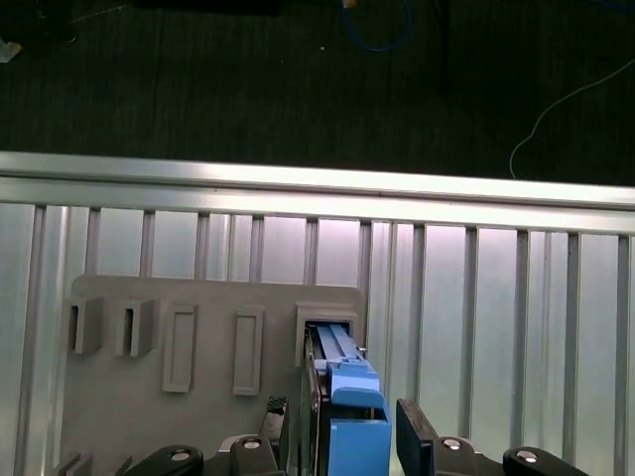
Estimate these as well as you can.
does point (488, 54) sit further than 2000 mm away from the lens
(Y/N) N
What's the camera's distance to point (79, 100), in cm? 109.6 cm from the camera.
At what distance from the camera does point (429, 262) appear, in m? That's 0.292 m.
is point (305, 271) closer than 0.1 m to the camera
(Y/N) N
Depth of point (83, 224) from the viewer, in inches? Depth: 11.1 in.
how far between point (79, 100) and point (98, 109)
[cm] Somewhere around 5.9 cm.
